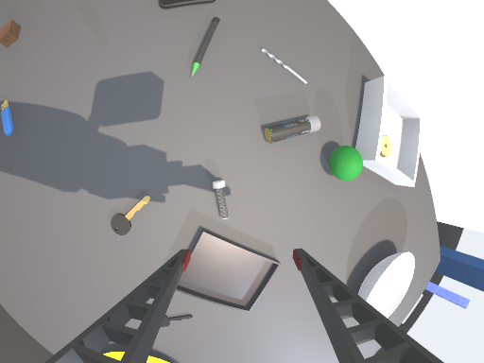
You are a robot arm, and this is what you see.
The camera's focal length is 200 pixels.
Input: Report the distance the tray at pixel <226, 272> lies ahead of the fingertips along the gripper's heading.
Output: ~85 millimetres
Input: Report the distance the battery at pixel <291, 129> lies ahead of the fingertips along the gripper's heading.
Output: ~99 millimetres
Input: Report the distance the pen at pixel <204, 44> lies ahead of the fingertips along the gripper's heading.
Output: ~92 millimetres
